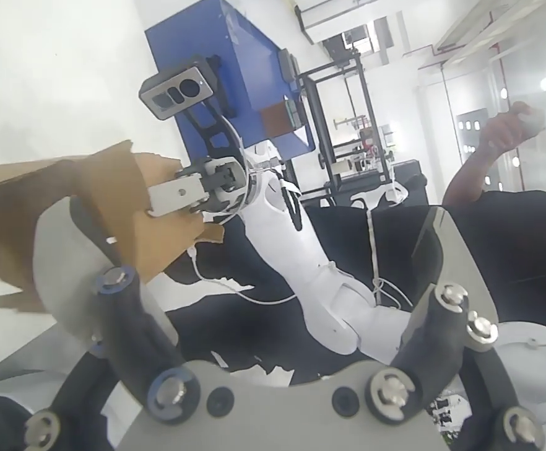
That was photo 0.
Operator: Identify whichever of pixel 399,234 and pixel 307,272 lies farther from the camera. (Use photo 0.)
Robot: pixel 399,234
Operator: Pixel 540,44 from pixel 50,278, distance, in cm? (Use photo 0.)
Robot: roughly 805.7 cm
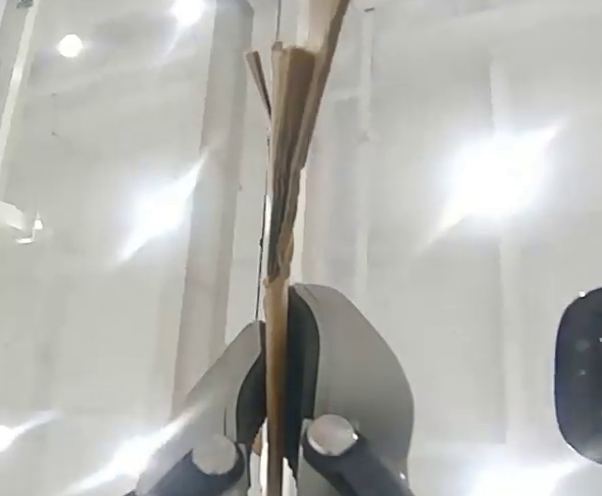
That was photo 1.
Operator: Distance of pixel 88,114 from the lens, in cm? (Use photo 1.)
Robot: roughly 401.1 cm
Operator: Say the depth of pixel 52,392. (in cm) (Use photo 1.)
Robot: roughly 324.9 cm
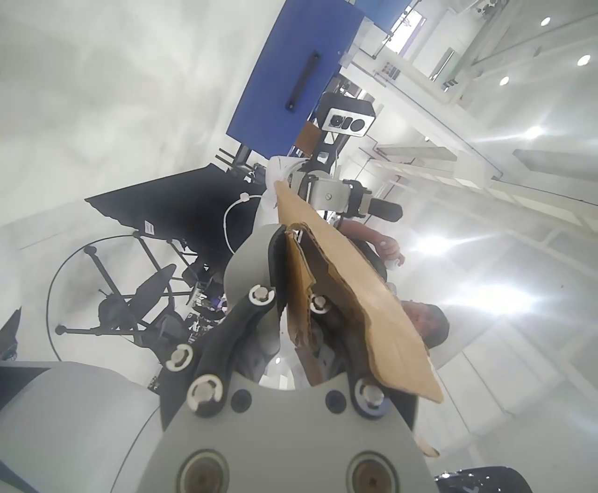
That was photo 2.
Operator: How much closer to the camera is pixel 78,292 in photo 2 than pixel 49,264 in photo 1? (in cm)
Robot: 218.3 cm
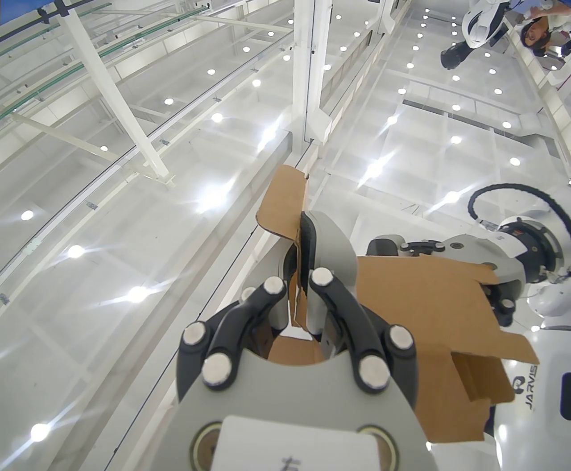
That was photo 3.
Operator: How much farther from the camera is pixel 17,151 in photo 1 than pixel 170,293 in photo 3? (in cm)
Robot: 96.6 cm
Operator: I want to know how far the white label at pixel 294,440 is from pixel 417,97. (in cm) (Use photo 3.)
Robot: roughly 665.2 cm
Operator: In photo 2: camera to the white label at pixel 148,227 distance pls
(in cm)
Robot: roughly 69.1 cm
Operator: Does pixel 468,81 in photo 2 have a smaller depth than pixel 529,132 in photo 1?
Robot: no
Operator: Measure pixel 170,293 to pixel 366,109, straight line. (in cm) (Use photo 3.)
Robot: roughly 558.5 cm
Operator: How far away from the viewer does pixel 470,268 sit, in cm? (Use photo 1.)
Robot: roughly 380.8 cm
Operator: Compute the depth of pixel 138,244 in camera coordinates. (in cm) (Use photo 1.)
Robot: roughly 355.8 cm
